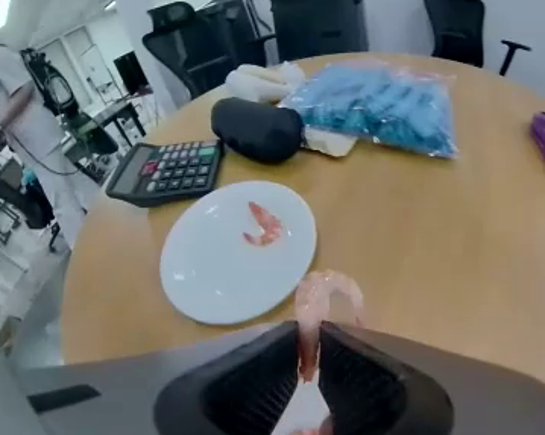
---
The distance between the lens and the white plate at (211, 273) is 205 mm.
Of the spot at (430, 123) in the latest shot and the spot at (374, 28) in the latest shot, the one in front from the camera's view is the spot at (430, 123) in the latest shot.
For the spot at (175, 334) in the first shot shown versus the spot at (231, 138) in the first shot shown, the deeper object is the spot at (231, 138) in the first shot shown.
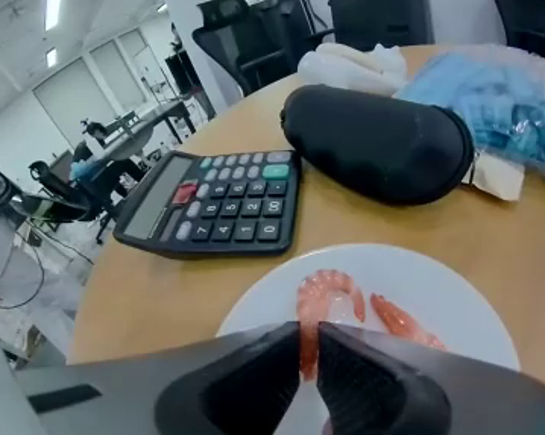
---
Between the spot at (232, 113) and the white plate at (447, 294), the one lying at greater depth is the spot at (232, 113).
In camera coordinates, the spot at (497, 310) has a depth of 81 mm.
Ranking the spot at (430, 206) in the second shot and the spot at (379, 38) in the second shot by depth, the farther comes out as the spot at (379, 38) in the second shot.
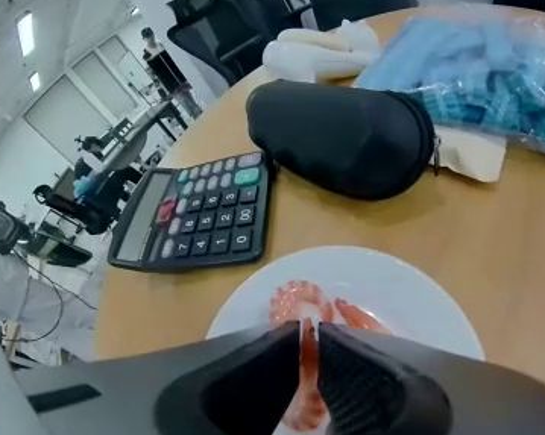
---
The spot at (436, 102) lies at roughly 128 mm from the camera.
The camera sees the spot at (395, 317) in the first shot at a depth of 144 mm.
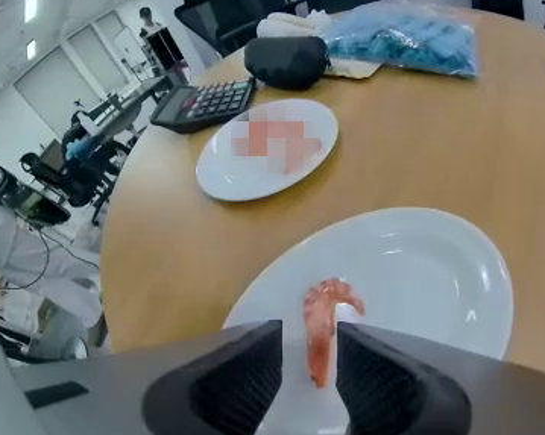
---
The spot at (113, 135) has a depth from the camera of 1760 mm.
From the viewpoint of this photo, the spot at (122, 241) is 246 mm away.
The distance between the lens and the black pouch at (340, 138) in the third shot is 115 mm.
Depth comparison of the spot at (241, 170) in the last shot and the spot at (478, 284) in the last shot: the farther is the spot at (241, 170) in the last shot.
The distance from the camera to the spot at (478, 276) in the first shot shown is 138 mm.
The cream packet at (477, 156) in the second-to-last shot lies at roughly 111 mm from the camera.
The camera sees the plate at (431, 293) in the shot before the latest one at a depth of 91 mm.
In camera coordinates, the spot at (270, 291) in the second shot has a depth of 130 mm.
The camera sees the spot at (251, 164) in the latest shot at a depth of 225 mm.
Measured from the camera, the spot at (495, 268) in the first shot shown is 136 mm away.
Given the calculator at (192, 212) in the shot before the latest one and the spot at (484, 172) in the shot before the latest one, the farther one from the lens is the calculator at (192, 212) in the shot before the latest one.
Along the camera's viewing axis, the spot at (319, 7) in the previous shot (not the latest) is 1002 mm out.
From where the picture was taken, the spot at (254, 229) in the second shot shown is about 160 mm away.
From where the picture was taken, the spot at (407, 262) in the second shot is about 109 mm away.
